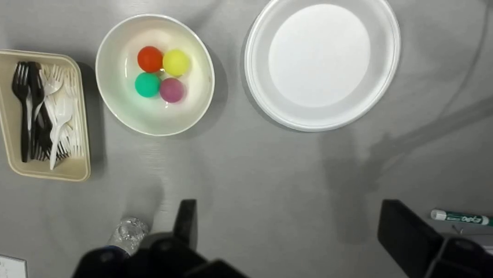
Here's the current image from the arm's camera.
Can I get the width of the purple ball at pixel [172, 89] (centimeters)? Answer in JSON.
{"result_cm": 4.1}
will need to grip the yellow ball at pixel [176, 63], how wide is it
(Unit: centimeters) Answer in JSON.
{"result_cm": 4.3}
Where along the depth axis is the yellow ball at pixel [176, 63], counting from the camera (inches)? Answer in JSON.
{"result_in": 20.2}
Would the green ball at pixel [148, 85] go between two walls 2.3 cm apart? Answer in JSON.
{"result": false}
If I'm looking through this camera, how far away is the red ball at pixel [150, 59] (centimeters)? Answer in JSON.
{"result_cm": 51.4}
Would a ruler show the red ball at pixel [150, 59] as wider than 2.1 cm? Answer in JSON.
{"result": true}
